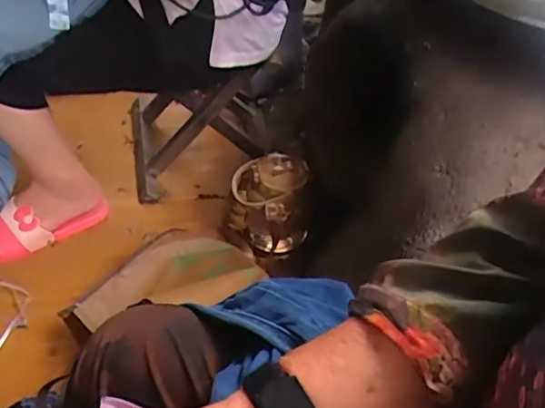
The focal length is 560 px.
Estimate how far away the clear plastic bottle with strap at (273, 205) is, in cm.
93.5
